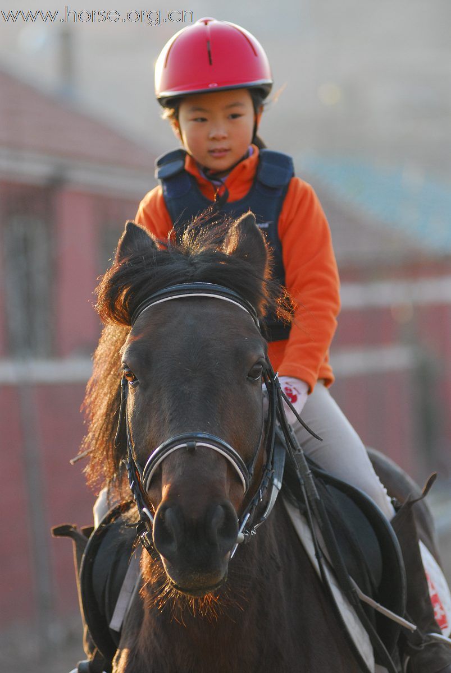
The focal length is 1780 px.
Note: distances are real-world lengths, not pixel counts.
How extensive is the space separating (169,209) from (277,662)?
2.47 metres

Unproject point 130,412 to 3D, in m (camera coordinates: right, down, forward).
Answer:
(-0.28, 0.22, 5.17)

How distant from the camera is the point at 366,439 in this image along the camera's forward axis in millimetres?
29766

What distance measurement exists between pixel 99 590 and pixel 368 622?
3.50 ft

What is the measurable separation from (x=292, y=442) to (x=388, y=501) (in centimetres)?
155

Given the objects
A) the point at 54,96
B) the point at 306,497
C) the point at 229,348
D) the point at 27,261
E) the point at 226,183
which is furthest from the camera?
the point at 54,96

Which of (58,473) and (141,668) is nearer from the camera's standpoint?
(141,668)

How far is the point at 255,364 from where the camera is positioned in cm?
516

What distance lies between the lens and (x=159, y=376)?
4.95 metres

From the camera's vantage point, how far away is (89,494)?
21.2 m

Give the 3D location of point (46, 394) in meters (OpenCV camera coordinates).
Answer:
(-2.11, 0.69, 21.02)

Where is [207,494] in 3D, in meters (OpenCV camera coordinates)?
(-0.05, 0.40, 4.48)

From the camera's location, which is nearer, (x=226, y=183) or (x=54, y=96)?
(x=226, y=183)

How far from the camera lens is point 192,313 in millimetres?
5184

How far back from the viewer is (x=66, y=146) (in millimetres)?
28000

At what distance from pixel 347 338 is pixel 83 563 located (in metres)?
25.8

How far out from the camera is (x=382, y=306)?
33344mm

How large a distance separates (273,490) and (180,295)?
67 centimetres

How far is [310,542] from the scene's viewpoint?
604cm

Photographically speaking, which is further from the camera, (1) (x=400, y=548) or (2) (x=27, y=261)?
(2) (x=27, y=261)

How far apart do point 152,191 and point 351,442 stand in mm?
1486

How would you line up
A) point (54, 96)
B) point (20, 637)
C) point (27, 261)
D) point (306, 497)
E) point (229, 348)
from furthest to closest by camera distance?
point (54, 96), point (27, 261), point (20, 637), point (306, 497), point (229, 348)

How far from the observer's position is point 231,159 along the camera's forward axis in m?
7.23
